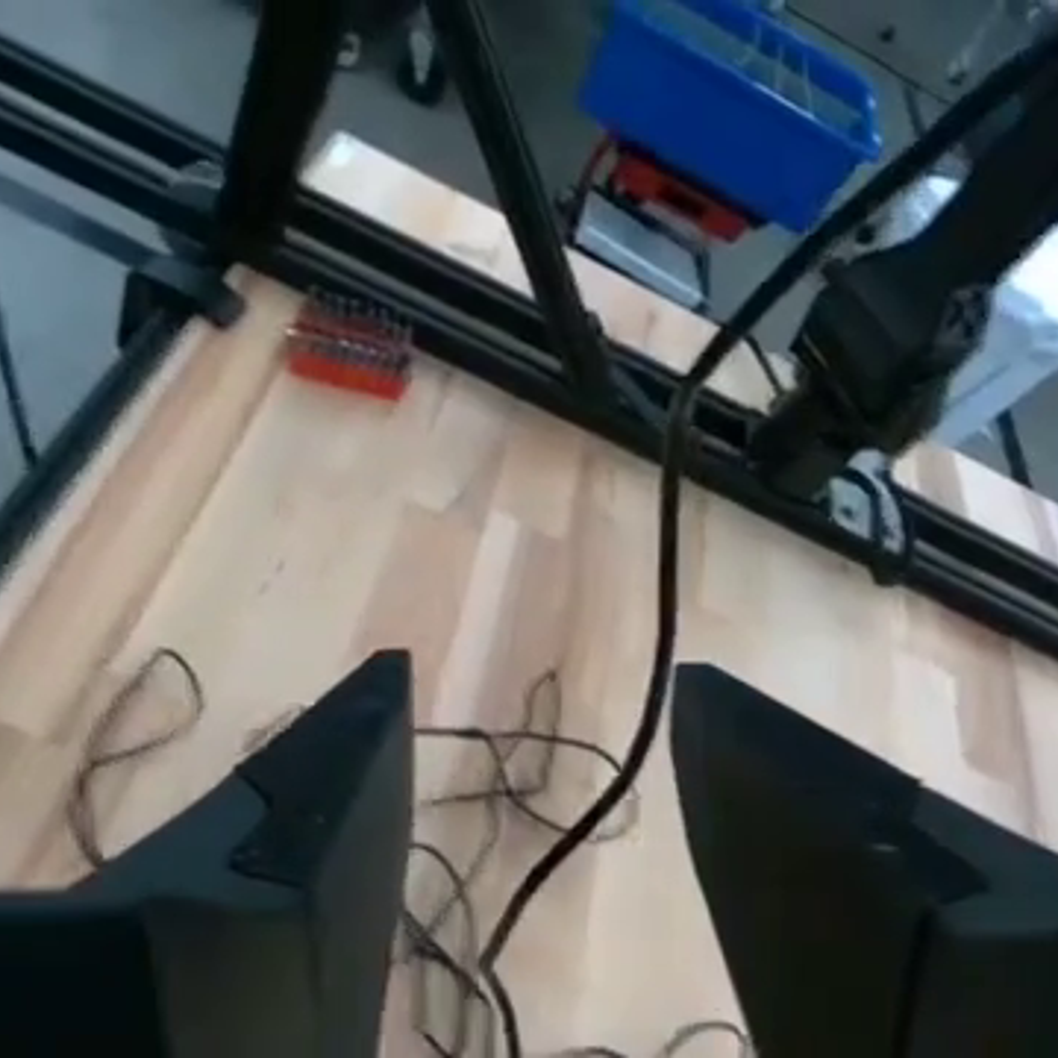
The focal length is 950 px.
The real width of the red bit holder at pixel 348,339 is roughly 6.7 cm.
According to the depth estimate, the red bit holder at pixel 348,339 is 52.3 cm from the camera.
